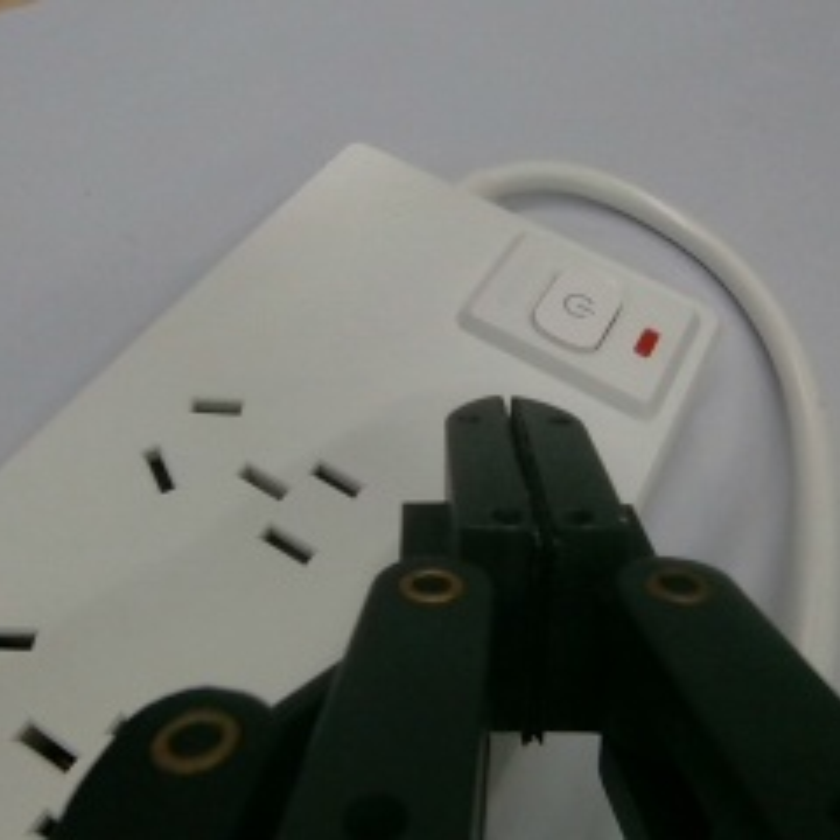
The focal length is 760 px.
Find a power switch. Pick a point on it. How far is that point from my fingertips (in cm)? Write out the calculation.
Where the fingertips would meet: at (492, 470), depth ≈ 11.4 cm
Power switch: at (575, 313), depth ≈ 13.6 cm
Ahead = object depth - fingertip depth = 13.6 - 11.4 = 2.2 cm
Right of the fingertips ≈ 1.7 cm
Down from the fingertips ≈ -2.7 cm
Straight-line distance = √(ahead² + right² + down²) = √(2.2² + 1.7² + (-2.7)²) = 3.9 cm
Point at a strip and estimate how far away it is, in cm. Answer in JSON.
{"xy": [211, 526], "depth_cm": 11.0}
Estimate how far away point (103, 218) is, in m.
0.173
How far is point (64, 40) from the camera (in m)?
0.206
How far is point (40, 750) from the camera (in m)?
0.093
